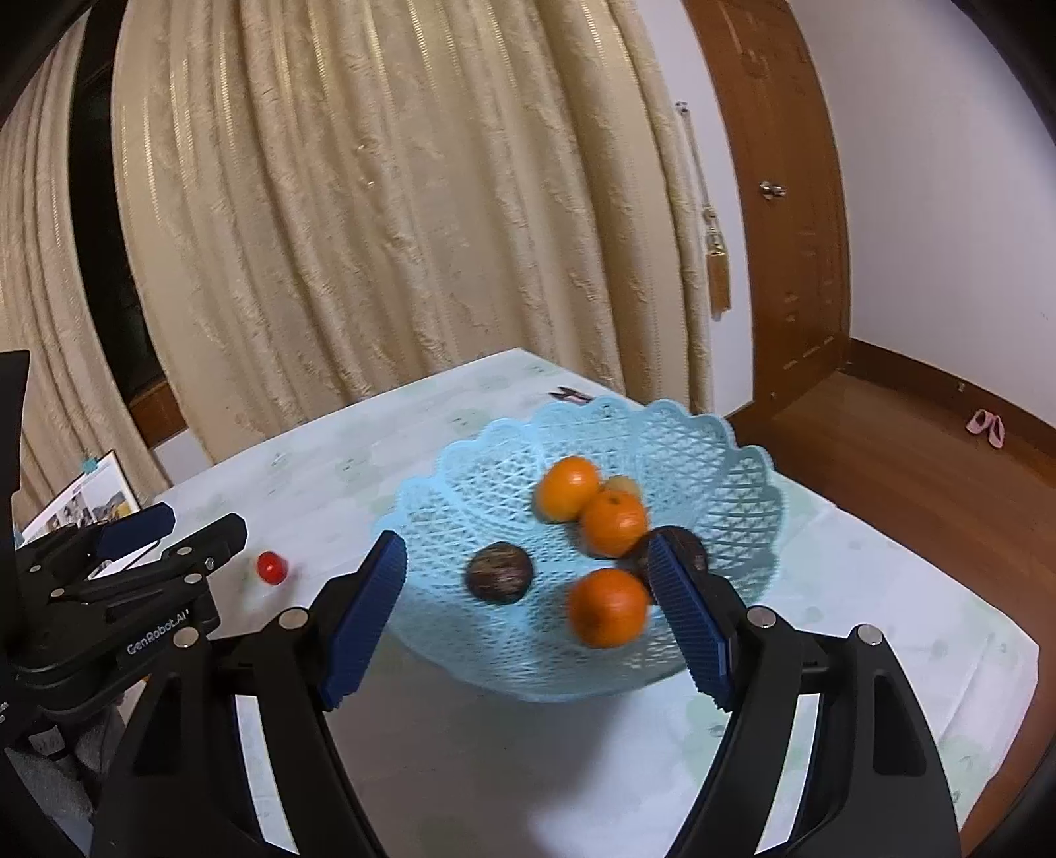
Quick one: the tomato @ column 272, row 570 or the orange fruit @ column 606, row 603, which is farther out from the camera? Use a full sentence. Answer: Of the orange fruit @ column 606, row 603 and the tomato @ column 272, row 570, the one farther from the camera is the tomato.
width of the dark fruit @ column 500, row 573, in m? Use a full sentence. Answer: The span of the dark fruit @ column 500, row 573 from edge to edge is 0.036 m.
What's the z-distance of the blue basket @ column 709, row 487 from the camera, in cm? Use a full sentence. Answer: Measured from the camera, the blue basket @ column 709, row 487 is 22.0 cm away.
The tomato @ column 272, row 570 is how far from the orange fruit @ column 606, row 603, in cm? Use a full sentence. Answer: The Euclidean distance from the orange fruit @ column 606, row 603 to the tomato @ column 272, row 570 measures 25.5 cm.
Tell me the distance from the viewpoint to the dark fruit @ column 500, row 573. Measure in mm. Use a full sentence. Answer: The dark fruit @ column 500, row 573 appears at a camera distance of 206 mm.
